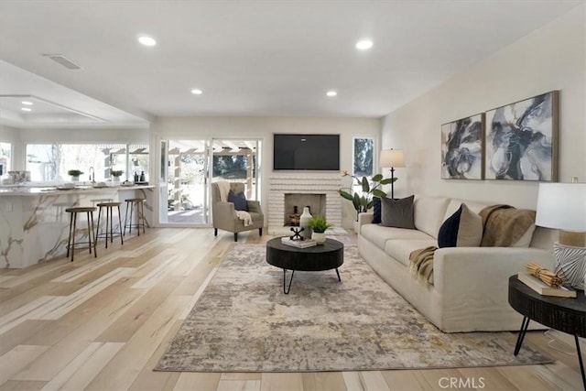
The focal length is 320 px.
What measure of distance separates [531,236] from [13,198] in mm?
5436

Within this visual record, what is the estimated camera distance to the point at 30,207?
4.04 m

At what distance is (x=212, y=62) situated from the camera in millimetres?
3727

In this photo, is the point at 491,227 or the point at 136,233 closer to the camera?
the point at 491,227

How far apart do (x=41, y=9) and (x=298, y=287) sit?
3.28 metres

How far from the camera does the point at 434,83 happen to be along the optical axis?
14.6 feet

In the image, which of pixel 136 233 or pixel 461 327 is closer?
pixel 461 327

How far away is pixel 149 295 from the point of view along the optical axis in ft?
9.99

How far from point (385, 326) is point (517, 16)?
2683 millimetres

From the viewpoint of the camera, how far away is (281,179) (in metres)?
6.99

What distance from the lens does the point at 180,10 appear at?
8.40ft

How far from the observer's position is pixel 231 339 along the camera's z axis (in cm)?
222

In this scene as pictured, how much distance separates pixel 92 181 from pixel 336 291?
6348mm

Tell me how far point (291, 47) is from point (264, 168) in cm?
394

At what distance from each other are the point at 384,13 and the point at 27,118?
791 cm

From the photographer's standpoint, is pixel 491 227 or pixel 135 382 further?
pixel 491 227

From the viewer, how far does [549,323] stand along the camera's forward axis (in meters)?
1.70

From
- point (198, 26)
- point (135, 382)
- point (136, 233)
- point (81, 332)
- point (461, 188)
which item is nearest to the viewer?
point (135, 382)

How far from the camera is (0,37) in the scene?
3064mm

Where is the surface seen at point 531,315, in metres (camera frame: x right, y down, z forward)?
(1.32, 0.66, 1.78)

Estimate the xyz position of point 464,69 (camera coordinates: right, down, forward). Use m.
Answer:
(2.04, -1.50, 3.84)

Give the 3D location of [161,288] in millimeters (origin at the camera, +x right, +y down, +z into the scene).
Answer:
(-1311, 932, 3217)

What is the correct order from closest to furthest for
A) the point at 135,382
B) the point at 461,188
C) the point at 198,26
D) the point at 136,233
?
the point at 135,382, the point at 198,26, the point at 461,188, the point at 136,233
